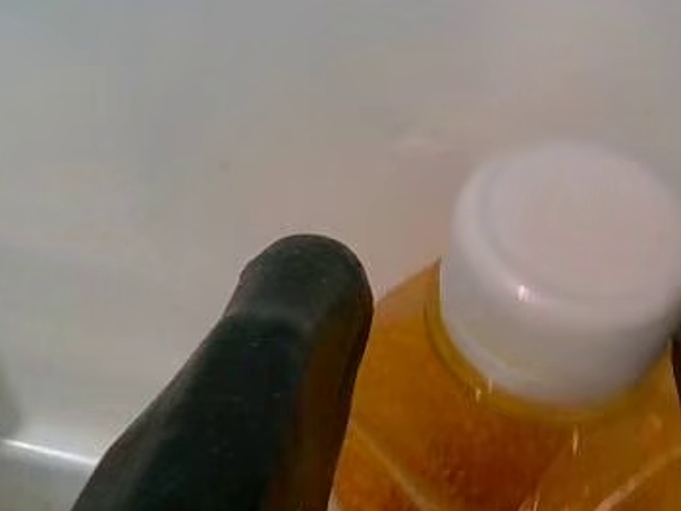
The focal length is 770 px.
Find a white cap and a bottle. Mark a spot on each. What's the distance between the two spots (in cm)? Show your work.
White cap: pixel (575, 259), depth: about 8.3 cm
Bottle: pixel (516, 481), depth: about 9.6 cm
Difference in the image plane: about 2.8 cm
Depth difference = 9.6 - 8.3 = 1.3 cm
Distance = sqrt(difference in the image plane^2 + depth difference^2) = sqrt(2.8^2 + 1.3^2) = 3.1 cm
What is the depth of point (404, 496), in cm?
10.2
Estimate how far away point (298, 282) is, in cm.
8.4
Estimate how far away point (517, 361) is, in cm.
8.5
